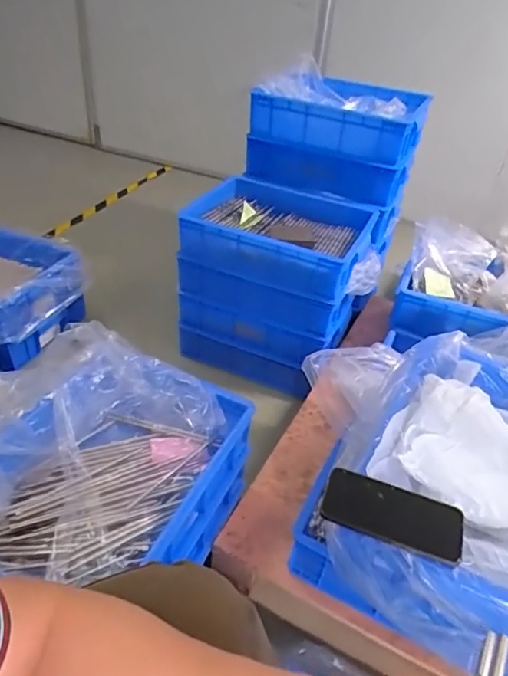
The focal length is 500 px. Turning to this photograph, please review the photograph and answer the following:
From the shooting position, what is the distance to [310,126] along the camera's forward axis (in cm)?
114.7

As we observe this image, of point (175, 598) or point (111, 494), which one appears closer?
point (175, 598)

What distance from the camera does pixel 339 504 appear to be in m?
0.59

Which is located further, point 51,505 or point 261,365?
point 261,365

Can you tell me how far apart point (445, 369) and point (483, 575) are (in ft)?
1.06

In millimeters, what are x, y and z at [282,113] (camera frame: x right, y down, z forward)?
(67, -524, 1164)

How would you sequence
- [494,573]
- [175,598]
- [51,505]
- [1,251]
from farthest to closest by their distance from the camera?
[1,251] > [51,505] > [494,573] > [175,598]

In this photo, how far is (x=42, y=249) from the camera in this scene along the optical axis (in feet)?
4.50

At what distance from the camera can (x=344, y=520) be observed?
58.1 centimetres

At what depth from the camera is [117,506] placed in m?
0.73

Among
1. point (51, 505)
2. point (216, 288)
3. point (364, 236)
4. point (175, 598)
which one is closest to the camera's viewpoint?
point (175, 598)

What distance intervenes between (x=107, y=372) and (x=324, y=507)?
0.40 meters

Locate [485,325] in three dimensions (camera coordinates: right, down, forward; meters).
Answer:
(0.501, -0.027, 1.078)

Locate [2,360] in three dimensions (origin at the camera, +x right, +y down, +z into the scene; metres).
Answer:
(-0.621, 0.056, 1.231)

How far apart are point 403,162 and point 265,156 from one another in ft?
1.09

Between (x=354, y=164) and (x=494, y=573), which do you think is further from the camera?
(x=354, y=164)

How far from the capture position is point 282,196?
1.23 metres

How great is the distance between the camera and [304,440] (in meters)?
1.04

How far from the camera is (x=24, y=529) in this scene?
0.69 metres

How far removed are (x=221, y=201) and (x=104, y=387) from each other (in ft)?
2.05

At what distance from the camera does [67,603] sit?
1.086ft

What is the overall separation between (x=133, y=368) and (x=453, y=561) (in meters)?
0.54

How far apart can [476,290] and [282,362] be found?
0.48 meters
